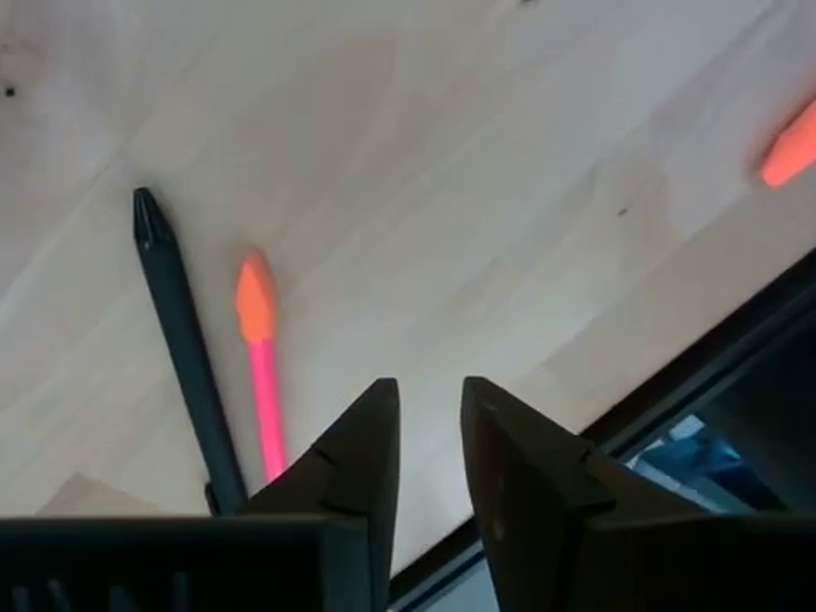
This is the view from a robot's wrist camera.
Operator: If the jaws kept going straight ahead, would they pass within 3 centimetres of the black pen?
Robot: Nope
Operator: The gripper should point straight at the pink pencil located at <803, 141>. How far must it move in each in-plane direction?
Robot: Right 12.1 centimetres, then up 4.7 centimetres
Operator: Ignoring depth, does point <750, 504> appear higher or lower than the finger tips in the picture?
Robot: Lower
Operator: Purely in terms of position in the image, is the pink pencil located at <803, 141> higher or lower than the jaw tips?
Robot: Higher
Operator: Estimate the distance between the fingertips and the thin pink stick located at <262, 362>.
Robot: 7.4 centimetres
